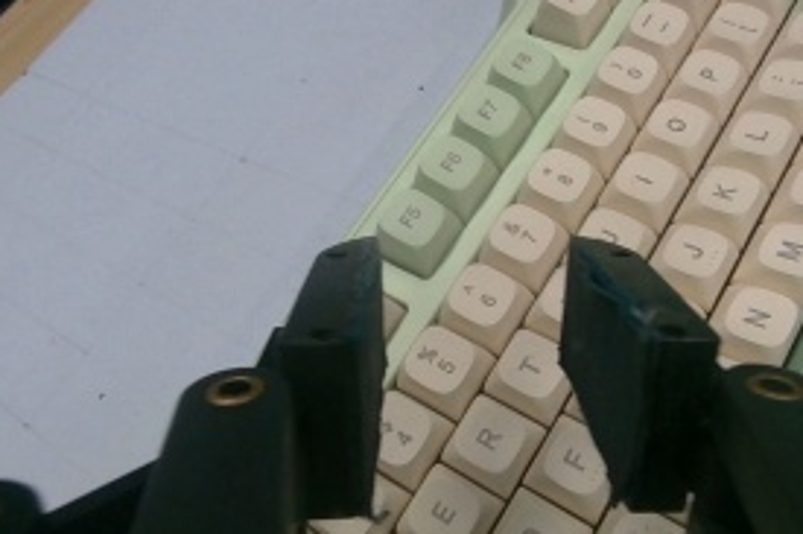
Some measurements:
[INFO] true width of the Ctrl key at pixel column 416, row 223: 21 millimeters
